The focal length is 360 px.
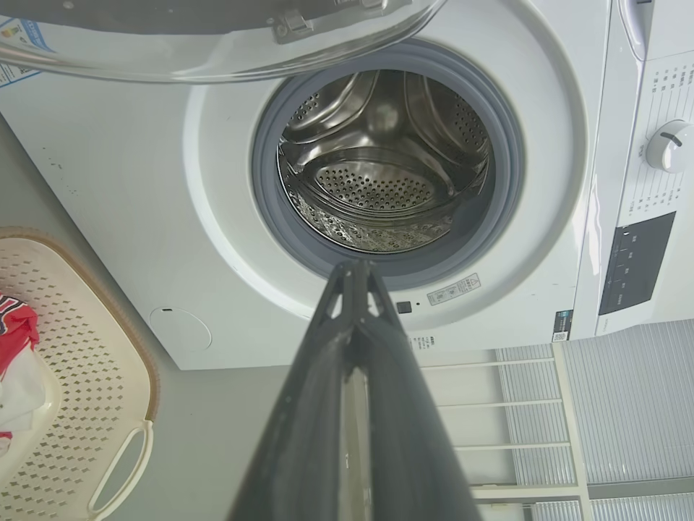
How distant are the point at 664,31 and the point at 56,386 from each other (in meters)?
0.833

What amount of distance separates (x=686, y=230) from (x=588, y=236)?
16.9 centimetres

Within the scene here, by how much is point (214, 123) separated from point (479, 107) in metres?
0.318

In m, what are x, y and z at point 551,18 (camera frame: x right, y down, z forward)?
(0.197, -0.234, 0.321)

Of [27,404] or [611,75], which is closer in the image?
[611,75]

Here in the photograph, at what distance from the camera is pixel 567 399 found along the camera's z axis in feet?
3.512

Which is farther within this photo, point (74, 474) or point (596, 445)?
point (596, 445)

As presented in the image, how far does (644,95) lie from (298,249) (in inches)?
18.16

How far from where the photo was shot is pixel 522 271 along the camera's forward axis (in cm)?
49.9

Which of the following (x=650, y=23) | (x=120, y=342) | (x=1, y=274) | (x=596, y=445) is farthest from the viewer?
(x=596, y=445)

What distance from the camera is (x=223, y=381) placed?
887 mm

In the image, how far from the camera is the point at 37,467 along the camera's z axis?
431 mm

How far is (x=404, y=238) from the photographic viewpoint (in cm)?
54.8

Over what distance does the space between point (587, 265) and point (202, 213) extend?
0.537 meters

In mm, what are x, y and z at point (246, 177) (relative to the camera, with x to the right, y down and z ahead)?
(-133, -110, 475)

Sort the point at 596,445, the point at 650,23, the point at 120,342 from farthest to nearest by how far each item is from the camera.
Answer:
the point at 596,445 → the point at 120,342 → the point at 650,23

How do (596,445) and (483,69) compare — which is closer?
(483,69)

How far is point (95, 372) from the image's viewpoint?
490mm

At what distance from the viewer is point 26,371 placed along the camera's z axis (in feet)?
1.404

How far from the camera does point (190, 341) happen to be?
0.659 metres

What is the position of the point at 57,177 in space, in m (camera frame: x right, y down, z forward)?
(-0.401, -0.115, 0.492)

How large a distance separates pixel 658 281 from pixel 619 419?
2.515 ft

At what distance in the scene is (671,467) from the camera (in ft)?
3.035
